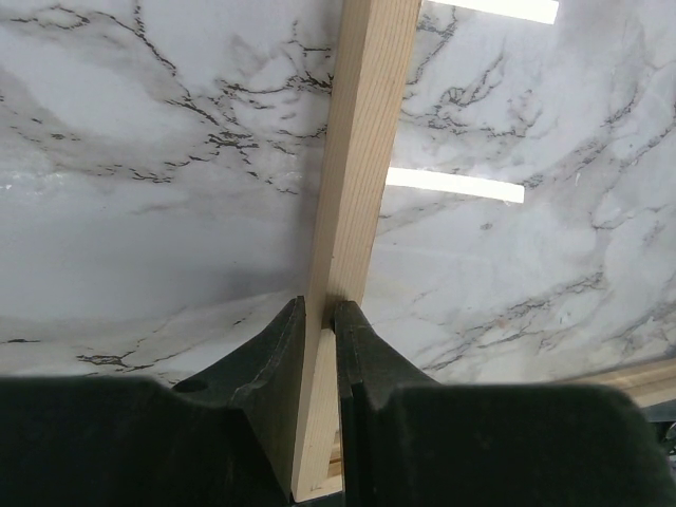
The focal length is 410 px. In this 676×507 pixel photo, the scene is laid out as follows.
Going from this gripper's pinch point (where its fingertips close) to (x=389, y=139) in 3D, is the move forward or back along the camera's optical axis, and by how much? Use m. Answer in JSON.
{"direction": "back", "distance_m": 0.022}

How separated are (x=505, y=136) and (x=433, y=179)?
0.034m

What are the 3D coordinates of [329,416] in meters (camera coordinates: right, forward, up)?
(-0.005, 0.178, -0.068)

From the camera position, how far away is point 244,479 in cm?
5.7

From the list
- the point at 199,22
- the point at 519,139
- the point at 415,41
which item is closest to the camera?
the point at 199,22

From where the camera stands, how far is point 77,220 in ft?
0.402

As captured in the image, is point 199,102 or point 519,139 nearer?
point 199,102

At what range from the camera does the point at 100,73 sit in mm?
107

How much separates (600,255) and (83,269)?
0.809 feet

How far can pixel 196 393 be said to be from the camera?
2.72 inches

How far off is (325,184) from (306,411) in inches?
3.74

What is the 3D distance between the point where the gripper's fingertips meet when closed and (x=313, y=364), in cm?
2.5

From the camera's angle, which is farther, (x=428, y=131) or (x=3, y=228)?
(x=428, y=131)

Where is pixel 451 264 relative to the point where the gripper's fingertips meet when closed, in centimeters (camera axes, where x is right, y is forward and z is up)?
(5.7, 4.0, 1.6)

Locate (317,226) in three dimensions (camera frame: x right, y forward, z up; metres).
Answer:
(-0.008, 0.150, 0.012)

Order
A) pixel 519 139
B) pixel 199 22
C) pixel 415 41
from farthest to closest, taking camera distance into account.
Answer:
pixel 519 139 > pixel 415 41 > pixel 199 22

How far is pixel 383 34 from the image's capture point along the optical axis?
0.113m

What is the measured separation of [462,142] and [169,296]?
4.82 inches

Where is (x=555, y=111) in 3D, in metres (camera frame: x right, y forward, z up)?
(0.088, 0.168, 0.060)

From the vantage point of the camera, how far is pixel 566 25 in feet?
0.494

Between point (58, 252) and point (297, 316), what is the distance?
7.6 centimetres

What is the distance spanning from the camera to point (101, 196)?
122 millimetres

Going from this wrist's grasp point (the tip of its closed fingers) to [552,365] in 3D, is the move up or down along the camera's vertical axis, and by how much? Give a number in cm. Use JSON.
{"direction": "down", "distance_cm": 5.1}

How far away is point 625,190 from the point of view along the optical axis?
209mm

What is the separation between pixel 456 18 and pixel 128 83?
10.3cm

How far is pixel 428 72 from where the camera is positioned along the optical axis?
14.0 cm

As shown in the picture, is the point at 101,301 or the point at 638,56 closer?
the point at 101,301
